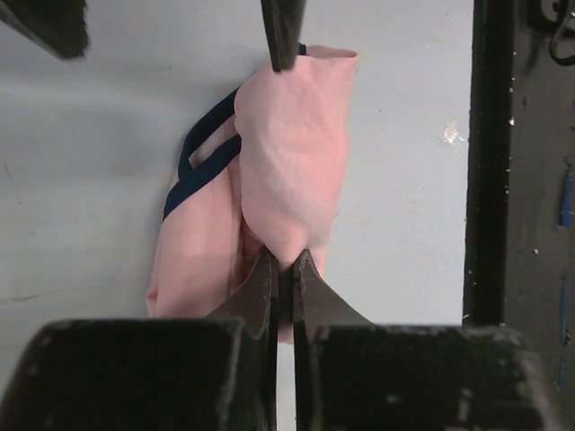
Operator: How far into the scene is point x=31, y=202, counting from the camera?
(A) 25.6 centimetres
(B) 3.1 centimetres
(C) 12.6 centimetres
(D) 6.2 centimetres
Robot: C
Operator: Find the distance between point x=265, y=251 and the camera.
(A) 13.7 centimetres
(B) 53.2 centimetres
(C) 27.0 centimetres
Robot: A
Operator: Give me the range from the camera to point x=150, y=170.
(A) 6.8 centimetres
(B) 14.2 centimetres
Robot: B
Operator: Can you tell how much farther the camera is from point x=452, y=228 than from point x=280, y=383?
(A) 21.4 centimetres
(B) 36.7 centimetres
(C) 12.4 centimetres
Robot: C
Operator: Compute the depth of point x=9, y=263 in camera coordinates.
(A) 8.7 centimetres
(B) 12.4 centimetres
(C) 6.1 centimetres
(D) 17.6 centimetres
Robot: B
